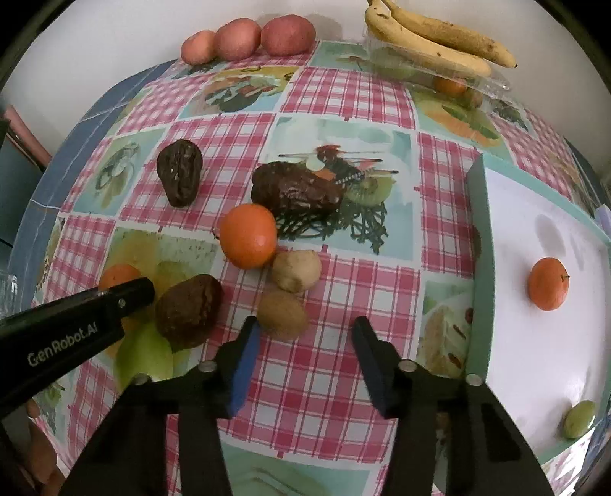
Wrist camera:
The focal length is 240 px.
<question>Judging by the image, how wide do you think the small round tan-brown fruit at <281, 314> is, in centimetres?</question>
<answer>2 centimetres</answer>
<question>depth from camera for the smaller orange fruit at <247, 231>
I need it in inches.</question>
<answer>4 inches</answer>
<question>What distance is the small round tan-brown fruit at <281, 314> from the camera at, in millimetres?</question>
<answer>107 millimetres</answer>
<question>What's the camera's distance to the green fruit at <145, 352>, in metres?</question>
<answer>0.10 metres</answer>
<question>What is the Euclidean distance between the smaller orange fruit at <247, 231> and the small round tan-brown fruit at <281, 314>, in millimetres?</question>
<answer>43 millimetres</answer>
